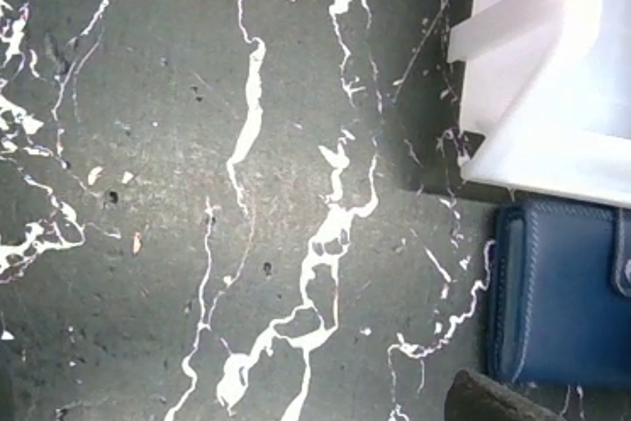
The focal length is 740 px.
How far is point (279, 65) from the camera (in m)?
0.28
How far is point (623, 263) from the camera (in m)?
0.30
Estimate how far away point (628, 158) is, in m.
0.27
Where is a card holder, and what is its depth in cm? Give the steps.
Pixel: (570, 303)
Endpoints: (593, 385), (613, 208)
Size in pixels = √((613 − 593)² + (385 − 208)²) = 178 px
Actual size ≈ 7.3 cm
Distance = focal length × actual size ÷ size in pixels = 740 × 7.3 ÷ 178 = 30.3 cm
